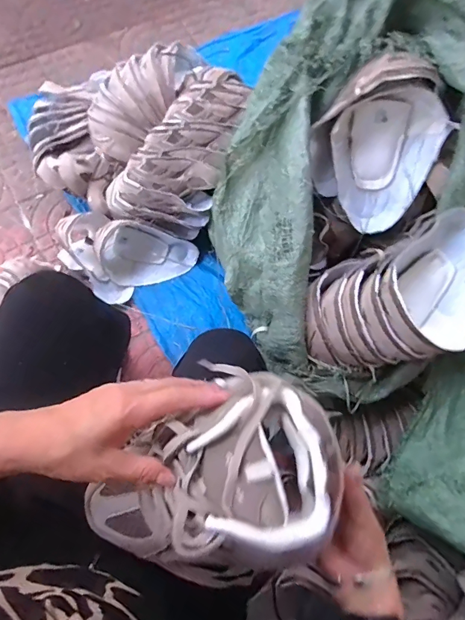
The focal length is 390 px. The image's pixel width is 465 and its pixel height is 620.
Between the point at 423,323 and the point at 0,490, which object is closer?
the point at 0,490

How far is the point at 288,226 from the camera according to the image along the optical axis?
0.616 meters

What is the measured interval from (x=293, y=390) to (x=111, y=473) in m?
0.156

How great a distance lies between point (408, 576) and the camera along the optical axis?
575 millimetres

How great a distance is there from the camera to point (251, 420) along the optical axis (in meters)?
0.308

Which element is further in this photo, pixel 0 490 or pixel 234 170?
pixel 234 170

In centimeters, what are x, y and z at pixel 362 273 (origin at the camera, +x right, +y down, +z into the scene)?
(20.4, -5.8, 60.7)

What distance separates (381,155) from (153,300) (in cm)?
62.4

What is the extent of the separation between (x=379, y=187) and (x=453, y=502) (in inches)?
19.45

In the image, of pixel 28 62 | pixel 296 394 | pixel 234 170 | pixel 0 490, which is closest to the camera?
pixel 296 394

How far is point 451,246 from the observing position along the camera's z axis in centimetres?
65.4

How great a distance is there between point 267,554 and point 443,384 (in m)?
0.595

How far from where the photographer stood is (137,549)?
14.30 inches

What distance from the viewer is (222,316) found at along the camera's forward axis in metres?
0.975

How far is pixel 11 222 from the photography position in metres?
1.061

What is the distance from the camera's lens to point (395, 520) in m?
0.667

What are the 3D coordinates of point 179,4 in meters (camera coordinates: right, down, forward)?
(-0.196, -1.128, 1.408)

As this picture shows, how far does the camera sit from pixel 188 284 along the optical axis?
40.23 inches

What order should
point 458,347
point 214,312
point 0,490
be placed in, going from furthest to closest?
point 214,312
point 458,347
point 0,490

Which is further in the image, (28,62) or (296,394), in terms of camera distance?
(28,62)

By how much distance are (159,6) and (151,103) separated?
0.824 meters

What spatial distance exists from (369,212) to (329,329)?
22.5 cm

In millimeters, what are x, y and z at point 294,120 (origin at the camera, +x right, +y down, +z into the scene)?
(98, -298, 606)
